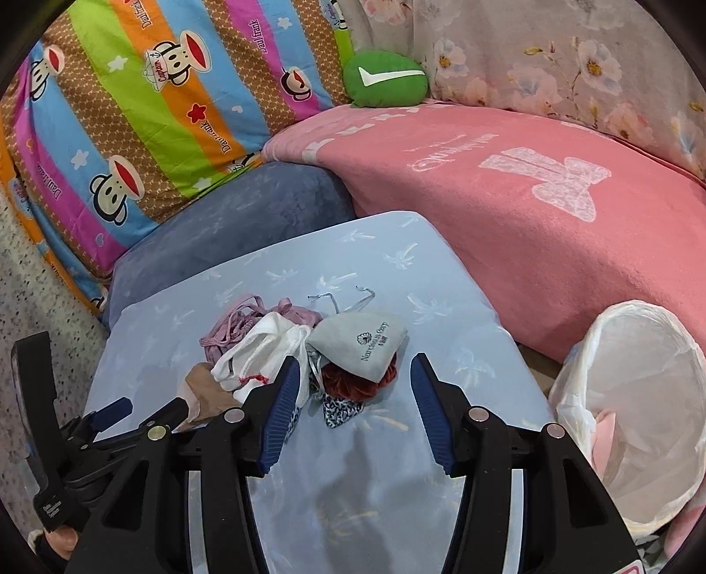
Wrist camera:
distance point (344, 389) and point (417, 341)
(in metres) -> 0.087
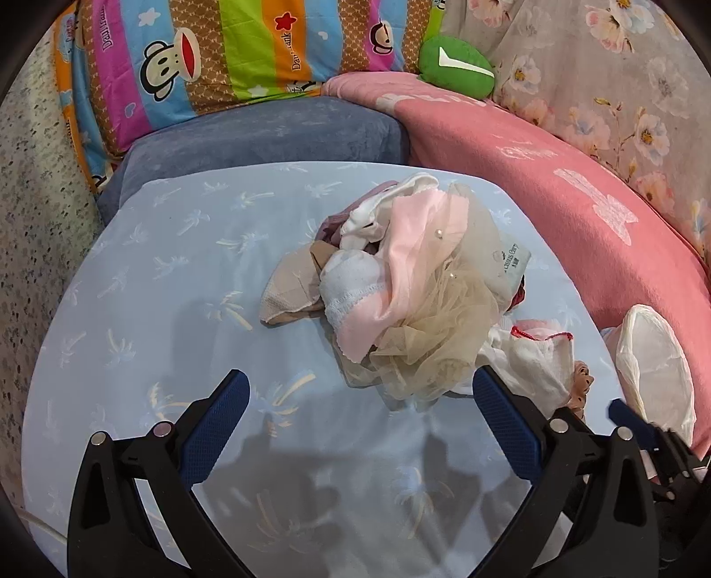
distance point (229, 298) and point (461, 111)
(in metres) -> 0.739
